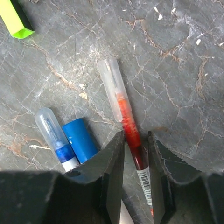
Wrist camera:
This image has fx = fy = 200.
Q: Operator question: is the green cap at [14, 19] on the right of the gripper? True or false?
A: False
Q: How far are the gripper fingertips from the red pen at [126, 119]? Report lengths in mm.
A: Measured from the fingertips, the red pen at [126, 119] is 15 mm away.
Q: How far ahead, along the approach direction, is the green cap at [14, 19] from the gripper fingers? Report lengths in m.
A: Ignoring sideways offset, the green cap at [14, 19] is ahead of the fingertips along the approach axis by 0.053 m.
